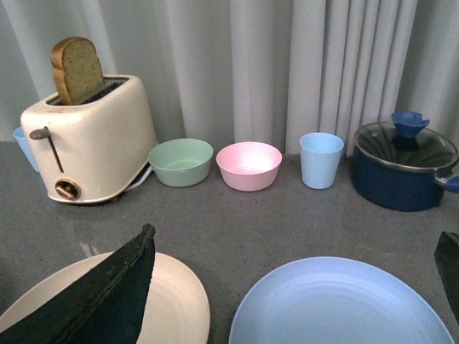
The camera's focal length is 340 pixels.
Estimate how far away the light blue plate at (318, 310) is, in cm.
36.4
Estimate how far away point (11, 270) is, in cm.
43.9
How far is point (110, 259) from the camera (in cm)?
8.2
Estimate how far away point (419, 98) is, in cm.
63.9
